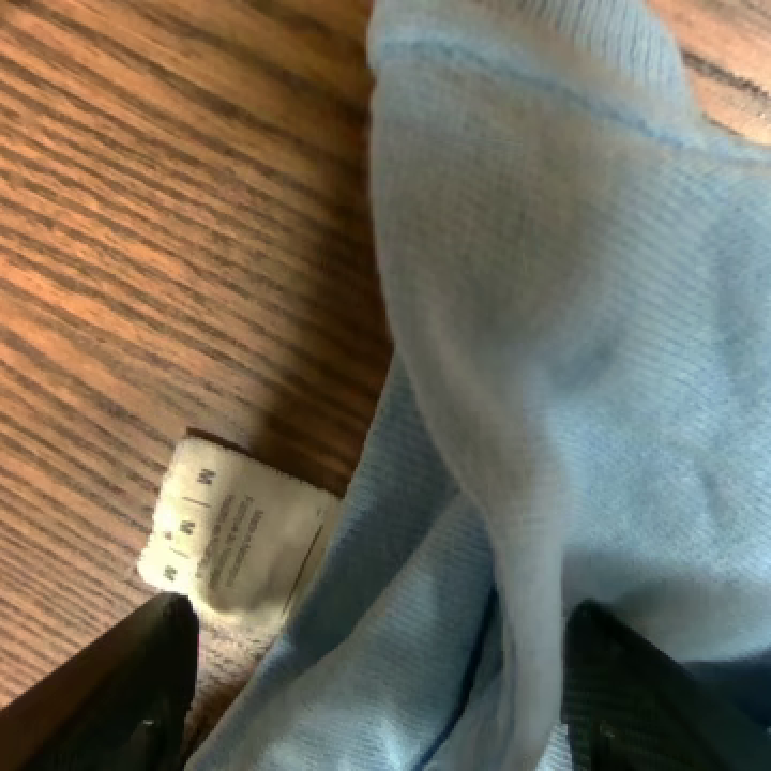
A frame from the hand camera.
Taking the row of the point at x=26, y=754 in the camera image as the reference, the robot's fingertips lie above it.
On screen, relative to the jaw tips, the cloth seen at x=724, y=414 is higher.
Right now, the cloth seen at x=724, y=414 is 53 millimetres from the gripper tips.
